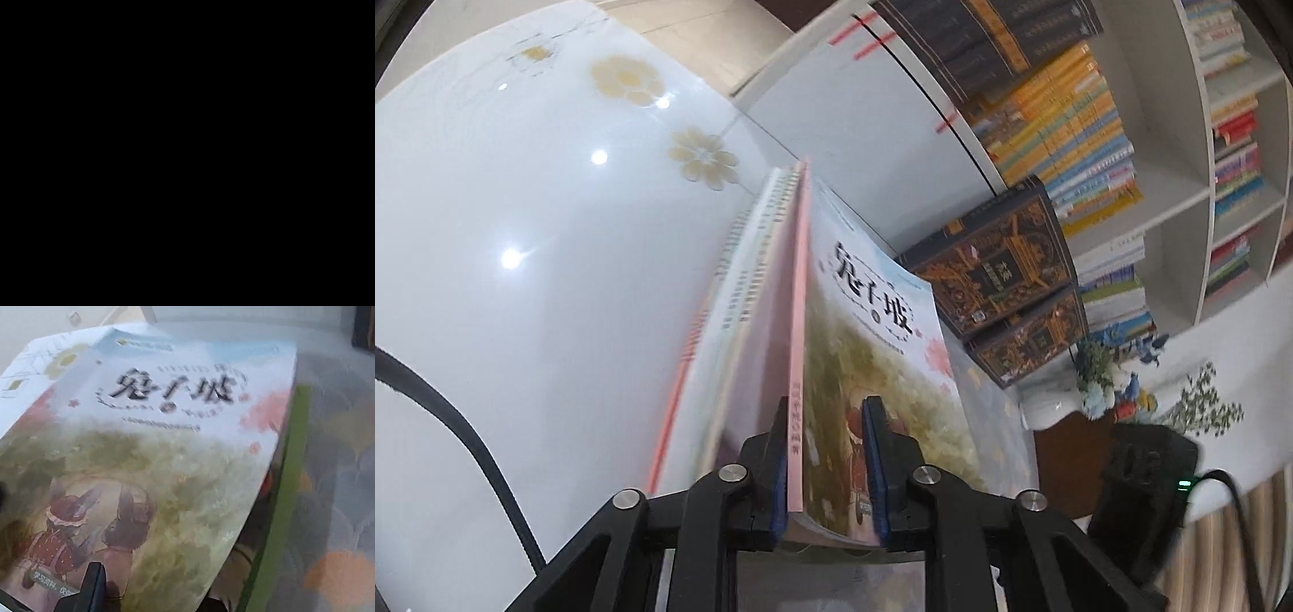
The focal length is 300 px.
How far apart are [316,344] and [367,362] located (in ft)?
0.21

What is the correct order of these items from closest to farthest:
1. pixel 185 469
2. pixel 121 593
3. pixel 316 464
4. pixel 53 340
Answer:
pixel 121 593, pixel 185 469, pixel 316 464, pixel 53 340

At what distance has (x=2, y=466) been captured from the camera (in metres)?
0.16

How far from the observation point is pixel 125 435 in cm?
17.1

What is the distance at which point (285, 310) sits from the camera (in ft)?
1.11

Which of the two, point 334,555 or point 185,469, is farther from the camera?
point 334,555

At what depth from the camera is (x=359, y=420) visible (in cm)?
24.3

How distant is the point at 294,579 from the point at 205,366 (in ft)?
0.51

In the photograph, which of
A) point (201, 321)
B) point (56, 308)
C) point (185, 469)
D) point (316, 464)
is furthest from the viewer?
point (56, 308)

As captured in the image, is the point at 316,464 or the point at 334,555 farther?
the point at 316,464

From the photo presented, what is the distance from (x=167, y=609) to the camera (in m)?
0.10

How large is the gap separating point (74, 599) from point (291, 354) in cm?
18.9

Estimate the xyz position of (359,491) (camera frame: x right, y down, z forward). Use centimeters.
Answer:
(13.5, 2.0, 20.2)

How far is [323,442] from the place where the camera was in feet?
0.77

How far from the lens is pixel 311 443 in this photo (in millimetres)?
236

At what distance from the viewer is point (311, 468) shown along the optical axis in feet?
0.73

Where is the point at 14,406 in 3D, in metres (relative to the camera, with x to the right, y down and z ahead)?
(-0.256, -0.086, 0.390)

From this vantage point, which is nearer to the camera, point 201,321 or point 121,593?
point 121,593

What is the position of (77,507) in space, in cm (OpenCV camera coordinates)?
(-5.5, 2.4, 14.0)

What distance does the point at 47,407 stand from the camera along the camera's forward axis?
0.19 metres

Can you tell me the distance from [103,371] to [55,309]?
171.8cm

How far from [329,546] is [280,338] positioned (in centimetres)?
25.6
